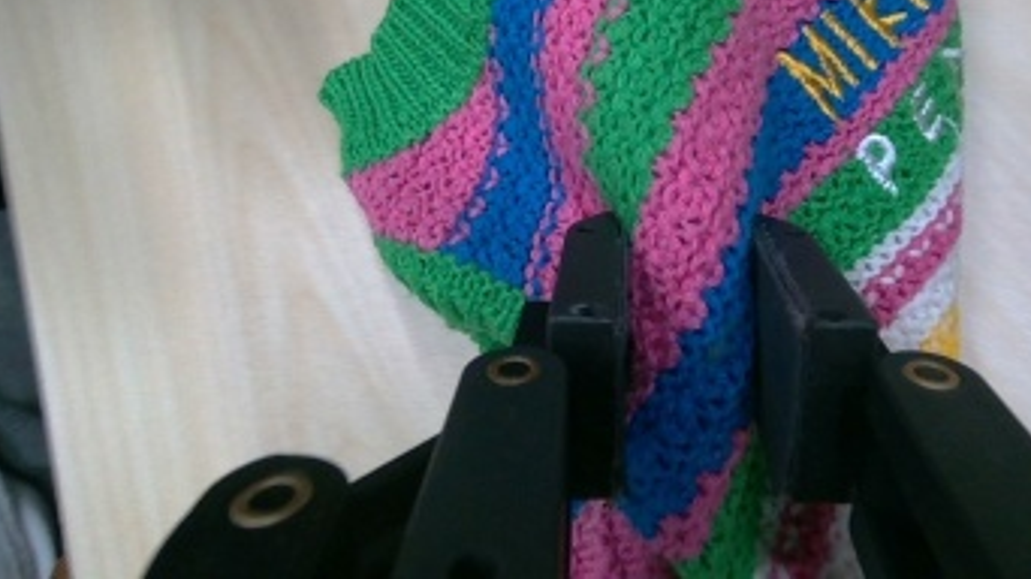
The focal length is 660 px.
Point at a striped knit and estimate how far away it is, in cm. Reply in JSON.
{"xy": [664, 55], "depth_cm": 8.5}
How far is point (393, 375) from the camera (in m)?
0.144
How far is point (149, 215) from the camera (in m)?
0.169
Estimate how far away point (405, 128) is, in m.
0.122
